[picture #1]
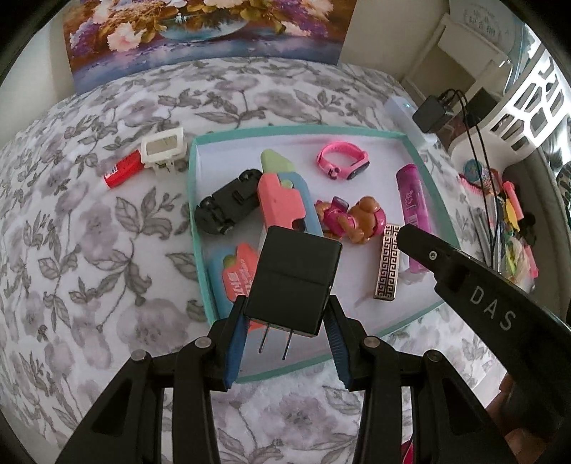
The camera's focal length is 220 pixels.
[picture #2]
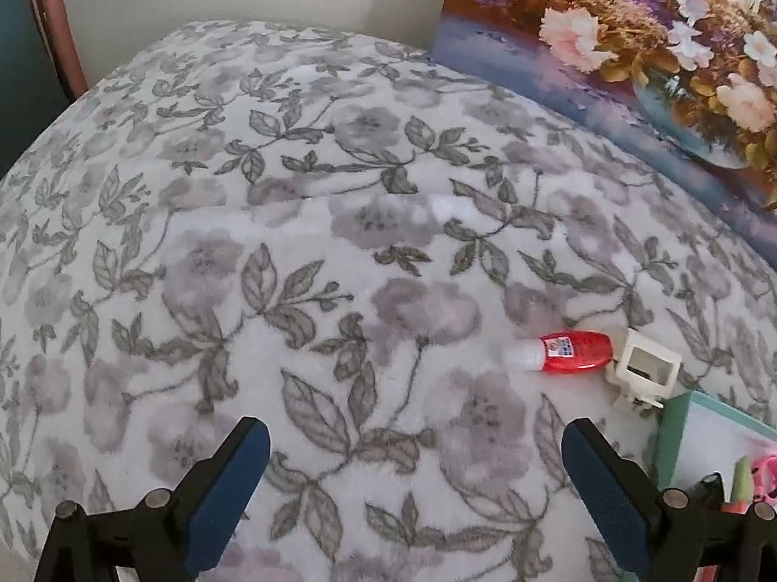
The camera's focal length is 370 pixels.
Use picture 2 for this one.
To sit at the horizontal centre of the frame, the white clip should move left.
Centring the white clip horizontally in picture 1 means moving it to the right.
